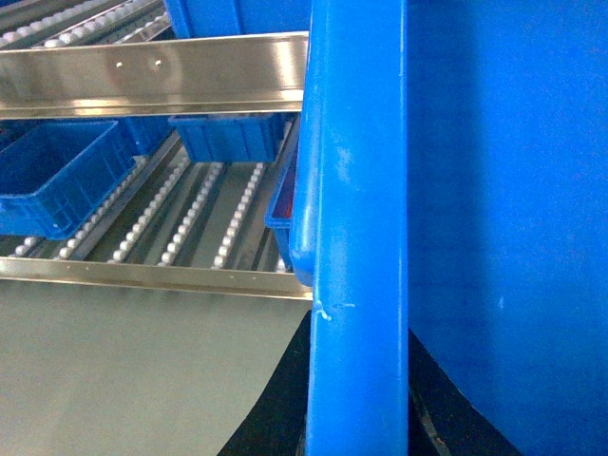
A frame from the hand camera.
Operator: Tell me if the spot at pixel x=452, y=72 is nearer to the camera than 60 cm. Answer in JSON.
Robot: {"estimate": true}
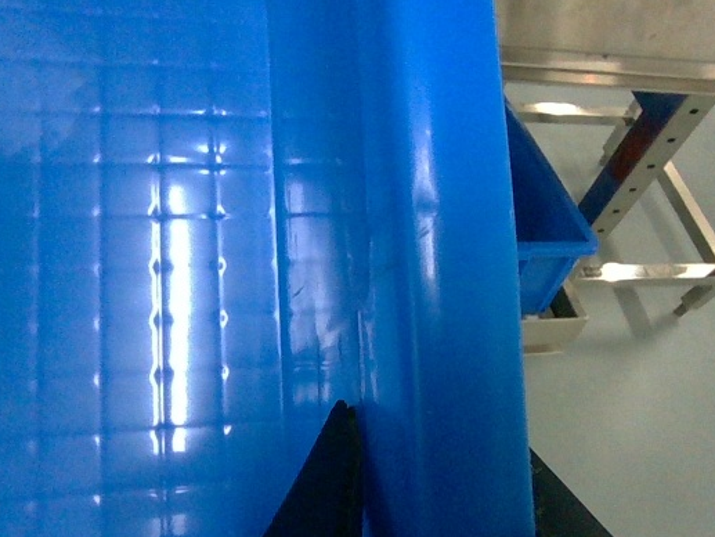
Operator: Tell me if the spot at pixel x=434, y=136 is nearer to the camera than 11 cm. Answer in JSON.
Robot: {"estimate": true}
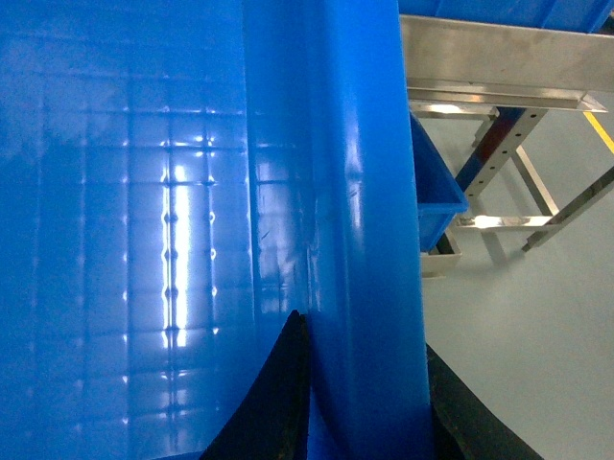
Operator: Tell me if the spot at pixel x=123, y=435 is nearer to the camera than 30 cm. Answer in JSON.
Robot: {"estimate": true}
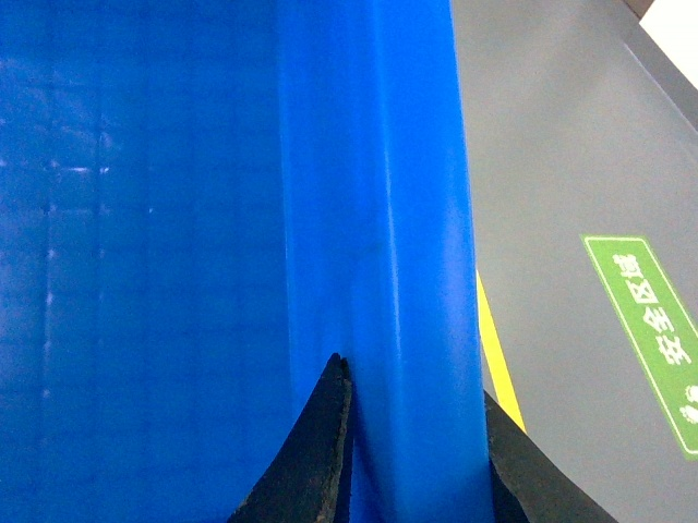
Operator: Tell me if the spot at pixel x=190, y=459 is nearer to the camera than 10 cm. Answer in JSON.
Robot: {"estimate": false}
